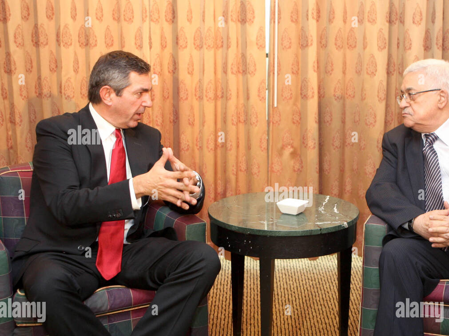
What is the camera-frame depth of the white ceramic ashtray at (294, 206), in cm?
227.1
